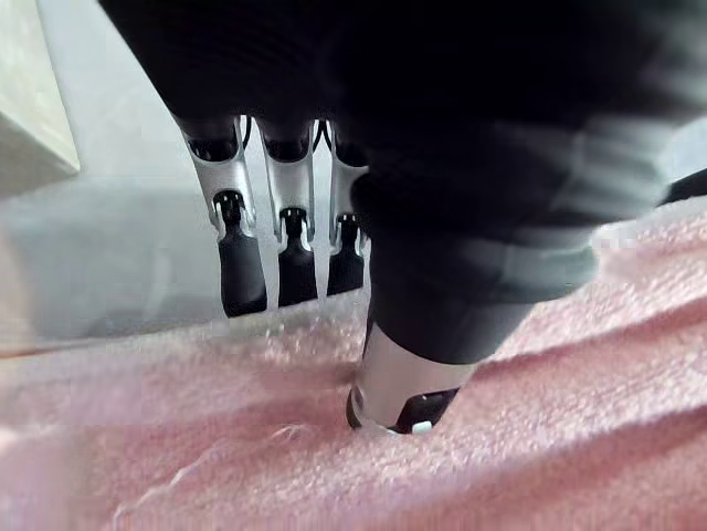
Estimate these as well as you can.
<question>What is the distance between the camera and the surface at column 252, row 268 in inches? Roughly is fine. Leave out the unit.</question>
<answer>5</answer>
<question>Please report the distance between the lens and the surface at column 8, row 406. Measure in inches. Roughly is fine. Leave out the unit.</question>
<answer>5</answer>
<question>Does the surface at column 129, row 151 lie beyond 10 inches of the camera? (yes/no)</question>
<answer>no</answer>
